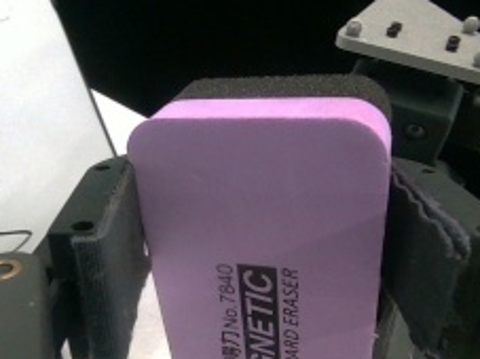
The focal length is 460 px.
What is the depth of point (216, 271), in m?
0.10
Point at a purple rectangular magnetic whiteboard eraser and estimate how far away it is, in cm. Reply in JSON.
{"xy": [263, 167], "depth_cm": 8.6}
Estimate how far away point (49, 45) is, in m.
0.26
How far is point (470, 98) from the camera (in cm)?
17.6
